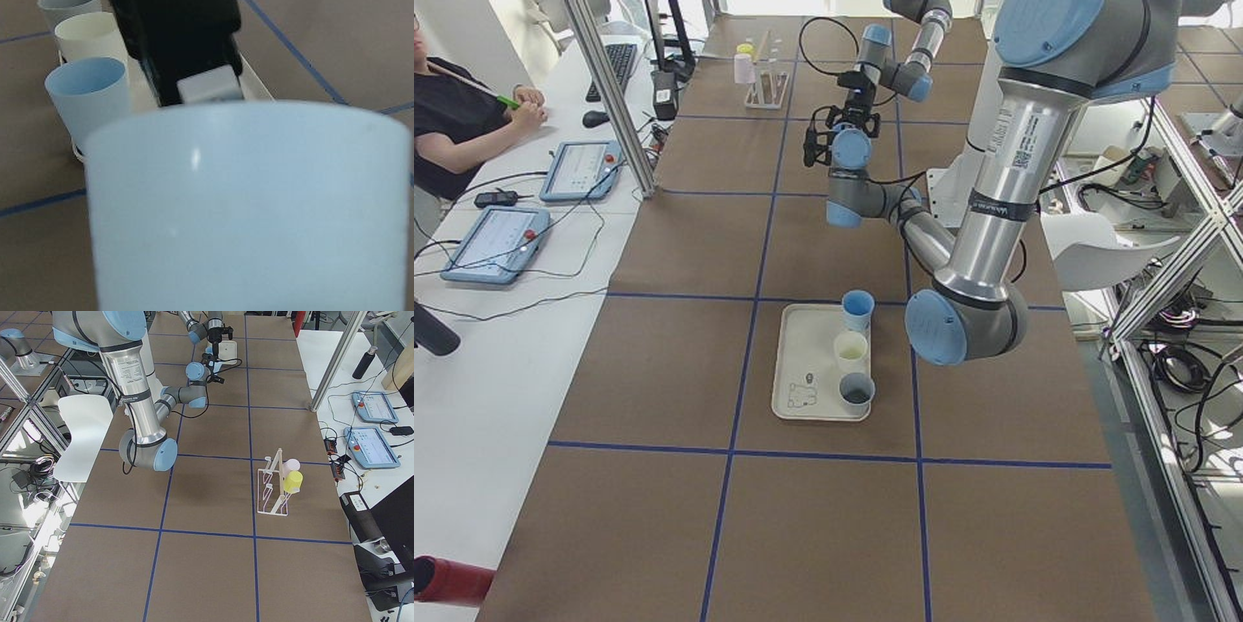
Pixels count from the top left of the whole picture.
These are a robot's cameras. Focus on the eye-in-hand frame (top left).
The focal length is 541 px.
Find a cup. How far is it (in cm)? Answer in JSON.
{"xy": [246, 275], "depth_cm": 12.2}
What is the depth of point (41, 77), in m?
0.70
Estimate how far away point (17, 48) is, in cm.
77.3
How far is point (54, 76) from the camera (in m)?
0.53
